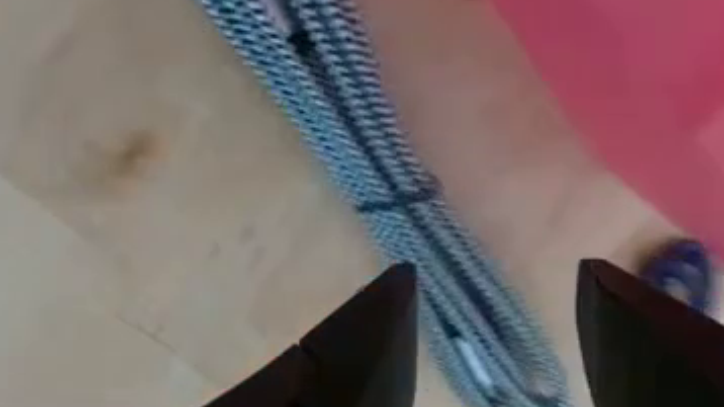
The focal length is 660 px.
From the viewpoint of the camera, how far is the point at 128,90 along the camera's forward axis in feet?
0.48

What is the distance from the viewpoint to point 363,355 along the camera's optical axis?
72 mm

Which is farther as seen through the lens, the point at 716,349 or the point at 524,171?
the point at 524,171

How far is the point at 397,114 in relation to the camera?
0.528 ft

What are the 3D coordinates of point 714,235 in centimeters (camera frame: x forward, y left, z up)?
(19.2, -10.9, -1.0)

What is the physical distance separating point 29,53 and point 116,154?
27 mm

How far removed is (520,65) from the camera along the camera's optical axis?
0.16 metres

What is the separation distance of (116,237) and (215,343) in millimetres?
35

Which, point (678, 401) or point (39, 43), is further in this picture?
point (39, 43)

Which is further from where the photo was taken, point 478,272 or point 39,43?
point 478,272

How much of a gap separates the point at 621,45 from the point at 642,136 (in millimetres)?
27

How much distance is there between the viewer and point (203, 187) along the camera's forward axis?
0.16m

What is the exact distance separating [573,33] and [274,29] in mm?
76

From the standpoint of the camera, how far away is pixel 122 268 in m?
0.16

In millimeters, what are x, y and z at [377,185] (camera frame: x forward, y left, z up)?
(162, -4, 5)

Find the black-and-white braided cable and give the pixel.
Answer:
[328,90]

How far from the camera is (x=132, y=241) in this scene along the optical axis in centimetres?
15.7

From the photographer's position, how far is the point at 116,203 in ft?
0.51
